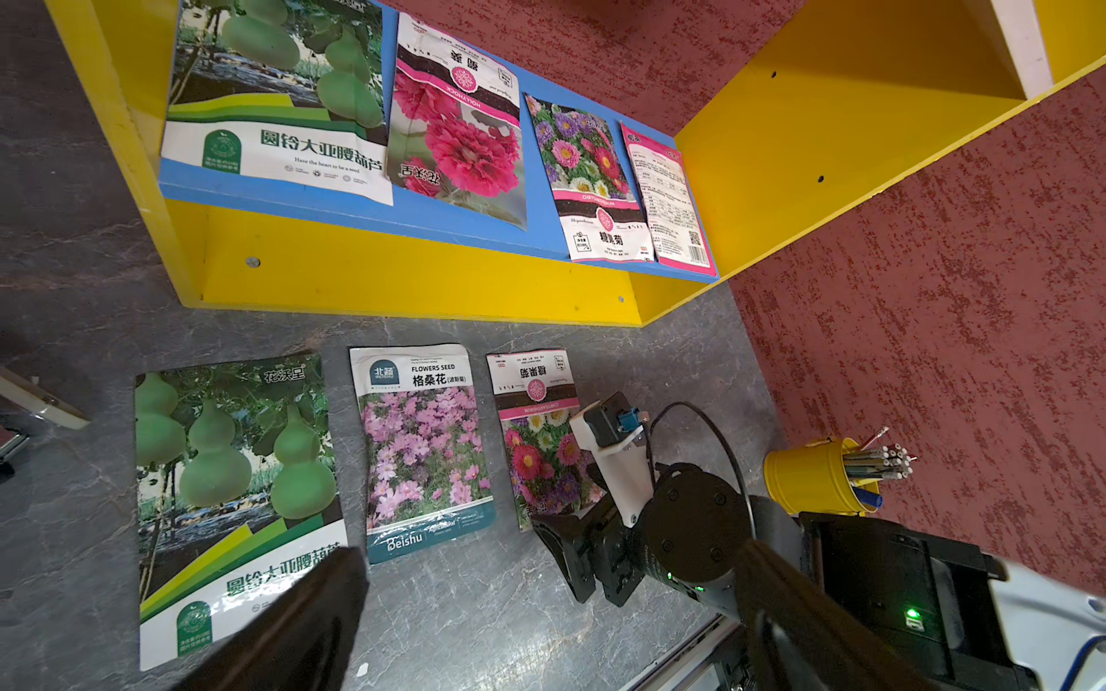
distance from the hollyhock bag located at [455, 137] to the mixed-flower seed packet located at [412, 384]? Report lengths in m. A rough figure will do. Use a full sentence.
From the hollyhock bag located at [455, 137] to the mixed-flower seed packet located at [412, 384] it is 0.21 meters.

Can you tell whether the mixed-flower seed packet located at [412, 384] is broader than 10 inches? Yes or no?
no

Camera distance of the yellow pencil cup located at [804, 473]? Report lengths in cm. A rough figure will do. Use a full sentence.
Looking through the camera, the yellow pencil cup located at [804, 473] is about 57 centimeters away.

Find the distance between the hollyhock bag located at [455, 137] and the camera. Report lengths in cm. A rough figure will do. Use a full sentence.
The range from the camera to the hollyhock bag located at [455, 137] is 31 centimeters.

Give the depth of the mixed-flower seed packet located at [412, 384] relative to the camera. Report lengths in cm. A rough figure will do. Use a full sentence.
From the viewpoint of this photo, the mixed-flower seed packet located at [412, 384] is 37 centimeters away.

